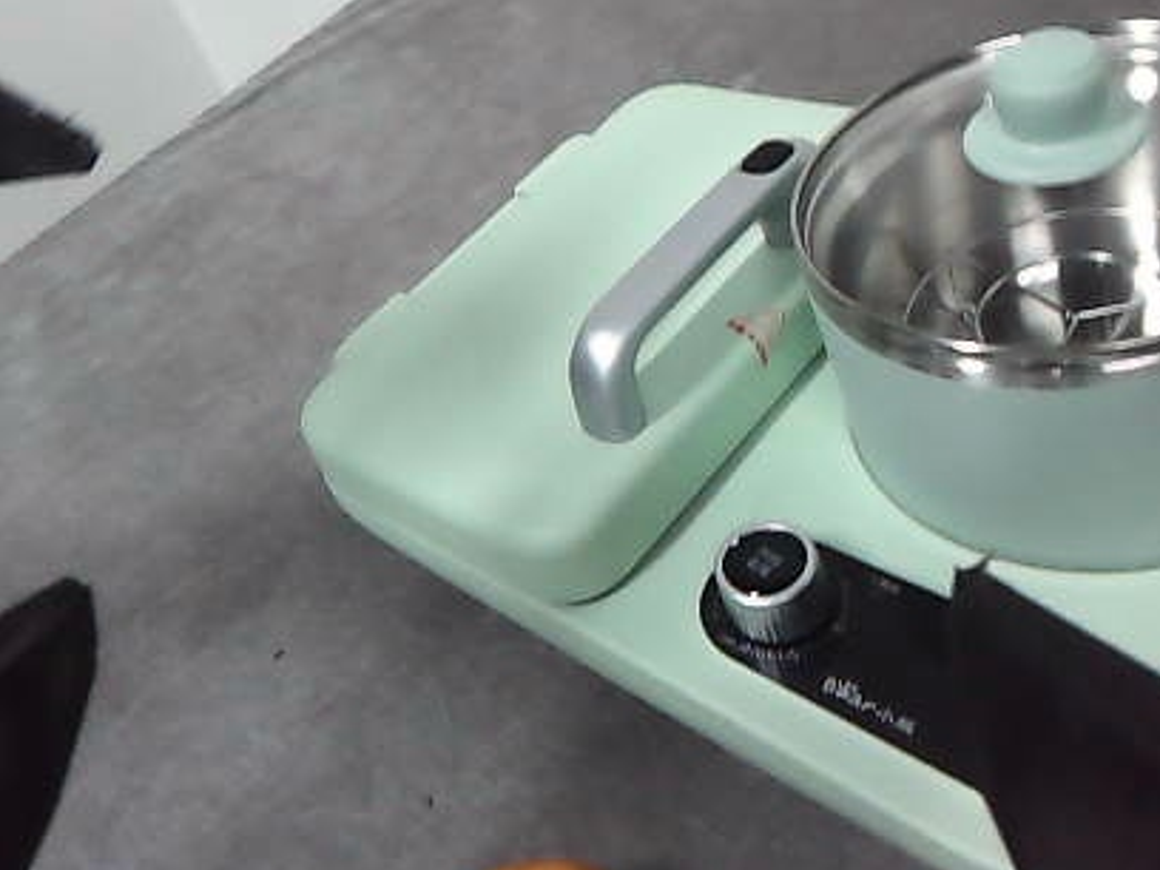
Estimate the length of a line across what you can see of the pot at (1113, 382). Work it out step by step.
Physical size: about 16.2 cm
Edges: (939, 63), (1019, 560)
Apparent size = sqrt((1019 - 939)^2 + (560 - 63)^2) = 503 px
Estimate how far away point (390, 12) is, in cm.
103.2
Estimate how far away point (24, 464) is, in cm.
72.2
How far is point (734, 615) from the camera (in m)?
0.40
